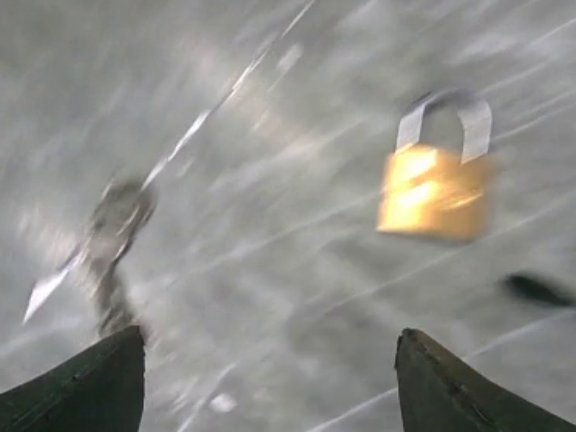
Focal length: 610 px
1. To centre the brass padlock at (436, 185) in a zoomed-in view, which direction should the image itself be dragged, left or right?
Left
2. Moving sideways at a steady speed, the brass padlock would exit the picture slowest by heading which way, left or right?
Left
